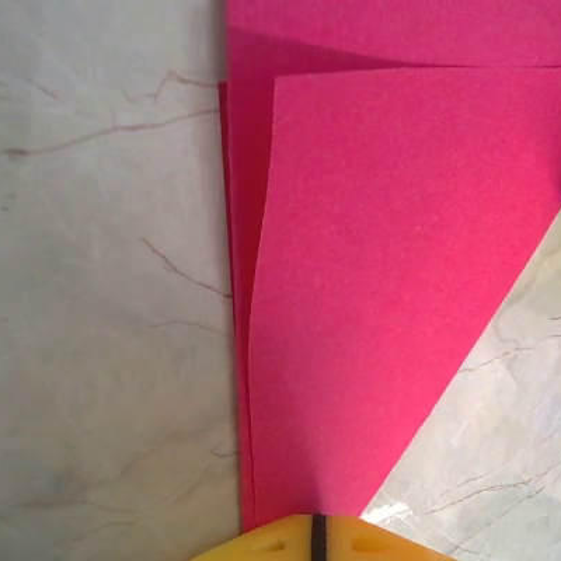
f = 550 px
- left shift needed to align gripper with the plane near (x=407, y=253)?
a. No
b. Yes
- a
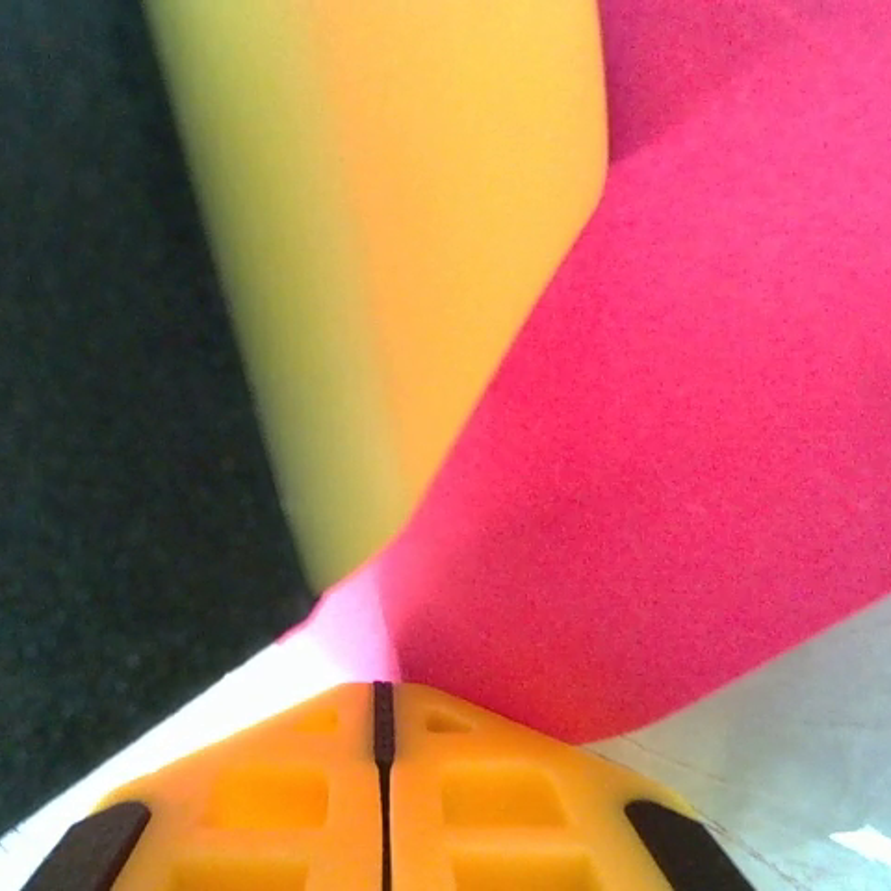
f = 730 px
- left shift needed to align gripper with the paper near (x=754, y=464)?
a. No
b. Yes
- a
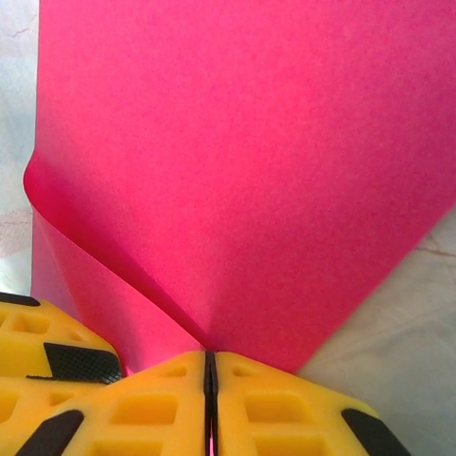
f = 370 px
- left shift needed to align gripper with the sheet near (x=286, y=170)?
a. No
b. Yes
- a
